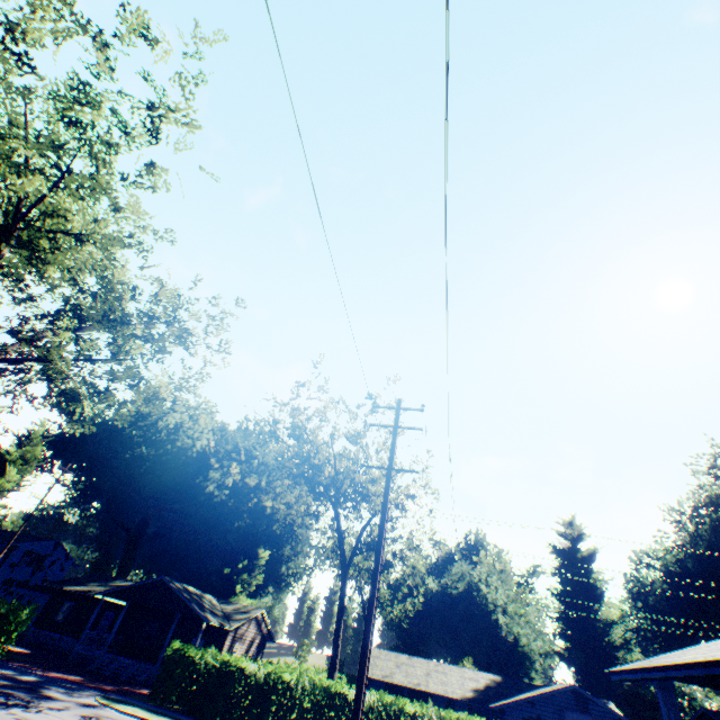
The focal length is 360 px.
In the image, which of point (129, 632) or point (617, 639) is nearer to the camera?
point (129, 632)

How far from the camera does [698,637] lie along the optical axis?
39.7m

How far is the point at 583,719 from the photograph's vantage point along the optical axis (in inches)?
953

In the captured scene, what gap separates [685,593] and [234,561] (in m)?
56.8

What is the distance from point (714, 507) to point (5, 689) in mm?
65136

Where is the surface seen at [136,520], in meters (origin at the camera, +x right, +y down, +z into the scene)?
(-42.10, 30.23, 67.88)

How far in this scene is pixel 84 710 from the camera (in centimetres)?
1645

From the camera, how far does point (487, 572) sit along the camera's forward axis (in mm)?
62094

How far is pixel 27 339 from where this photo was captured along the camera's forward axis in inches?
525

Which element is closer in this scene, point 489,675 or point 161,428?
point 489,675

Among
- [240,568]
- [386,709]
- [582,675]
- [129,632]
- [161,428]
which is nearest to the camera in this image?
[386,709]

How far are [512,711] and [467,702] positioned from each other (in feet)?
18.6

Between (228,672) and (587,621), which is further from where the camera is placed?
(587,621)

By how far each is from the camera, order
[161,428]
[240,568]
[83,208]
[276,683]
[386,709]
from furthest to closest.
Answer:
[161,428] > [240,568] > [276,683] > [386,709] > [83,208]

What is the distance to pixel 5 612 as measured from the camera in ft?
80.8

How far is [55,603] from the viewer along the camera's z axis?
36125 millimetres

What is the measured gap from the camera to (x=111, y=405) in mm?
16500

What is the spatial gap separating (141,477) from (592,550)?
62.6 meters

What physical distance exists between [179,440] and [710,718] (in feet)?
222

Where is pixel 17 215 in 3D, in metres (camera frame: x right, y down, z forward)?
(-13.77, -5.81, 14.47)

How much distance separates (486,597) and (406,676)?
30444mm

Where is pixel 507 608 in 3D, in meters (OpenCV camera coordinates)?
(24.12, 40.44, 58.69)

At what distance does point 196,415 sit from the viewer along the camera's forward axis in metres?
76.4
